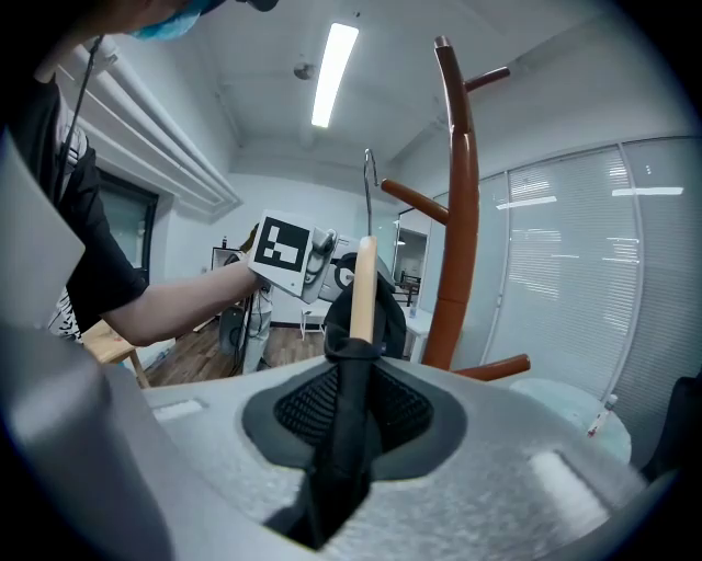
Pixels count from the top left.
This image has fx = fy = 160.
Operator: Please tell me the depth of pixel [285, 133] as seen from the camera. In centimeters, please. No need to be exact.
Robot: 208 cm
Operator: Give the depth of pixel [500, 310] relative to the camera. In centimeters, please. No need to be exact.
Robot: 124 cm
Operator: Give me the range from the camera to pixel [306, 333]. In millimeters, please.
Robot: 2635 mm
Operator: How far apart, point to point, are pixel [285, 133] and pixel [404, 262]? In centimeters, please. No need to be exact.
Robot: 317 cm
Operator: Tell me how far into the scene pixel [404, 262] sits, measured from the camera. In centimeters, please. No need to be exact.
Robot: 325 cm
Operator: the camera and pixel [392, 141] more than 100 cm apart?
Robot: yep
